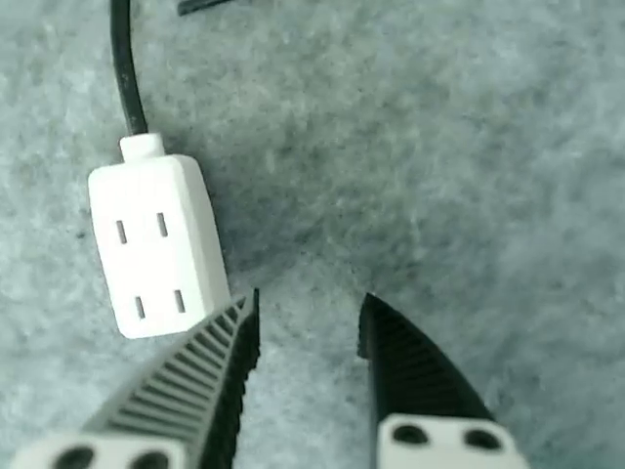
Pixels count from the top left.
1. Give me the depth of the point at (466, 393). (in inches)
3.4
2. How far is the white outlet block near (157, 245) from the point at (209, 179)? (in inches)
1.1
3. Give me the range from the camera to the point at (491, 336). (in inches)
5.2
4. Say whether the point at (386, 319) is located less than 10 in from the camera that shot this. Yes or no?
Yes
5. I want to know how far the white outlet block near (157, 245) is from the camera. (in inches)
4.8
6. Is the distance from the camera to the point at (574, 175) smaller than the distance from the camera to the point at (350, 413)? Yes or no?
Yes
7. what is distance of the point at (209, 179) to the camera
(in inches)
5.4
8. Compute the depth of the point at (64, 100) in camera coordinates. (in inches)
5.5
